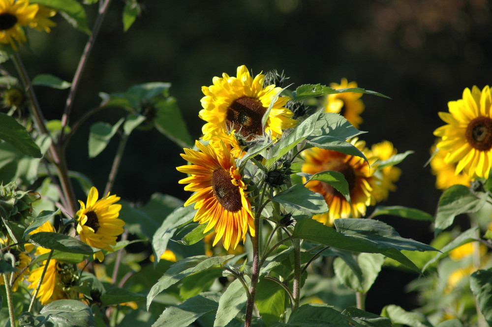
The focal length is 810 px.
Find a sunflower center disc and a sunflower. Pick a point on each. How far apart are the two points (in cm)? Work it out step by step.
Sunflower center disc: pixel (226, 191), depth ≈ 87.6 cm
Sunflower: pixel (217, 193), depth ≈ 89.1 cm
Gap across the image ≈ 1.0 cm
Depth gap = 89.1 - 87.6 = 1.5 cm
Total distance = √(gap across the image² + depth gap²) = √(1.0² + 1.5²) = 1.8 cm
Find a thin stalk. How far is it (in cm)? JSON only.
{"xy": [40, 281], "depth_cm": 89.5}
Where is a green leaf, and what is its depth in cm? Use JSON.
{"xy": [325, 91], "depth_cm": 90.7}
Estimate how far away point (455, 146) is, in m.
1.116
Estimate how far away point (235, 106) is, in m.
0.936
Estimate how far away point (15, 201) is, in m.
0.906
